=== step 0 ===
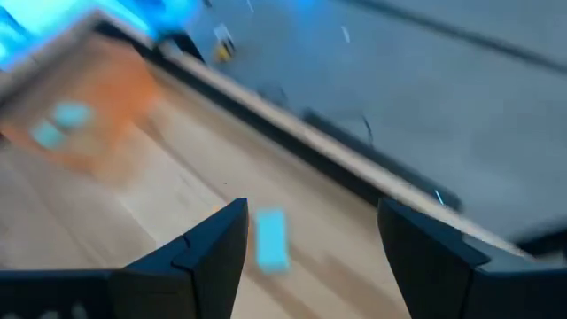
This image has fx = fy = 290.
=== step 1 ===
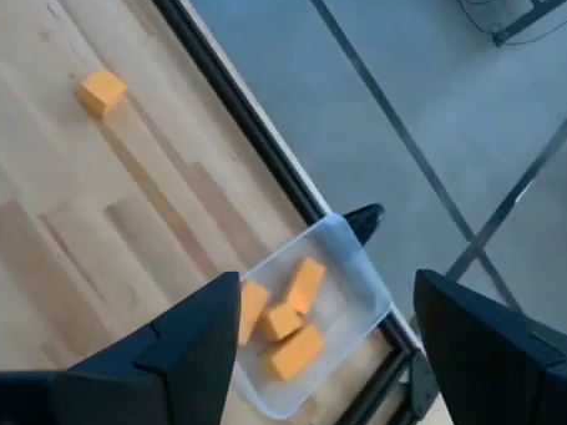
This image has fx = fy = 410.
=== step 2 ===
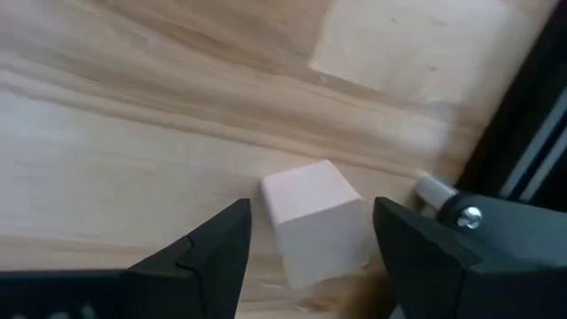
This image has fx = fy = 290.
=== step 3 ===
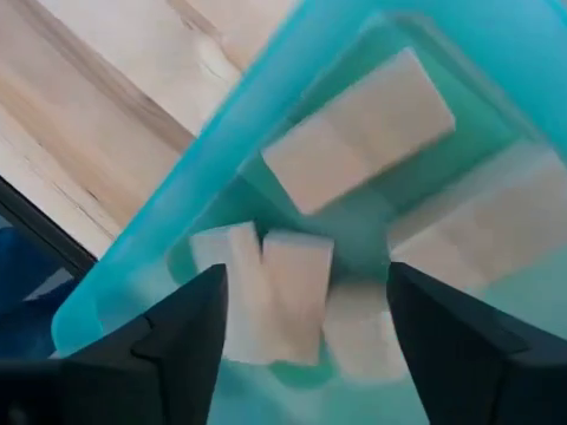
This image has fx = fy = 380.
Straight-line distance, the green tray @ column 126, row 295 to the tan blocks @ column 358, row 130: sixteen centimetres.
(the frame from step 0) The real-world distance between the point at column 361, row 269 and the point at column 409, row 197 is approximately nine centimetres.
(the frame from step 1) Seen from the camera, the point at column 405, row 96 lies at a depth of two hundred seven centimetres.
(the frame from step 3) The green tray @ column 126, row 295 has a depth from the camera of twenty-one centimetres.
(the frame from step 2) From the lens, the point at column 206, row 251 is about seven centimetres away.
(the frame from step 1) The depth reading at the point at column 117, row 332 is thirty-seven centimetres.
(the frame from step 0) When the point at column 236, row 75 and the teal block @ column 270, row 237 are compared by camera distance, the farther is the point at column 236, row 75.
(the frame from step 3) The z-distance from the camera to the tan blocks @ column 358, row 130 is thirteen centimetres.
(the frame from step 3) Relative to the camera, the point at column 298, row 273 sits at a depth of sixteen centimetres.
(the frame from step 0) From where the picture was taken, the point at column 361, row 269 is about twenty-nine centimetres away.
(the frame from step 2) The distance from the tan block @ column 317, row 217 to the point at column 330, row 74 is five centimetres.
